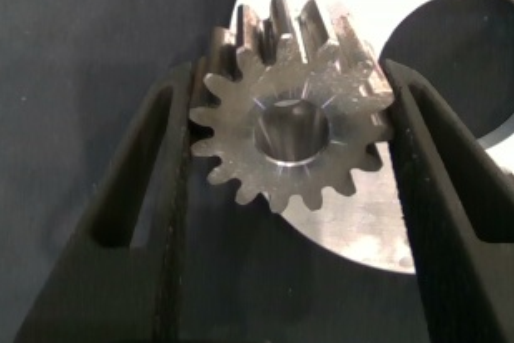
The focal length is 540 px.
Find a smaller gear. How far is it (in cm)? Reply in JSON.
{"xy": [300, 95], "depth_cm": 10.6}
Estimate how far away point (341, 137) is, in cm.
11.0
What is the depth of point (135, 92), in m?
0.168
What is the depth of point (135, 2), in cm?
15.9
